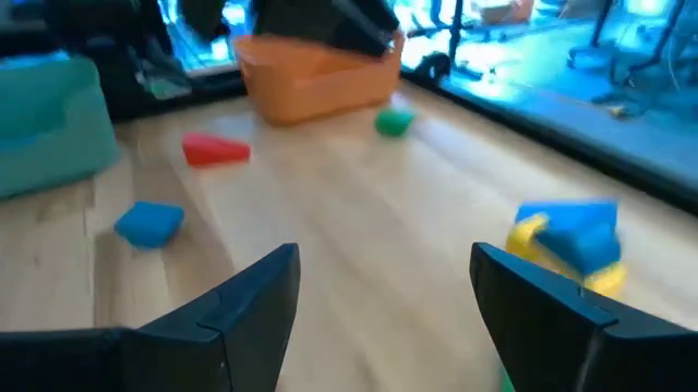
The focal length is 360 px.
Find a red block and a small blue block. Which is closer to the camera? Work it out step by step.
Red block: pixel (209, 150), depth: about 34.9 cm
Small blue block: pixel (148, 224), depth: about 25.6 cm
Comparison: 25.6 < 34.9
Answer: small blue block
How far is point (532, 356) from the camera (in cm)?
7.6
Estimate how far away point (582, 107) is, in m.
2.402
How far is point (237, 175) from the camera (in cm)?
34.1
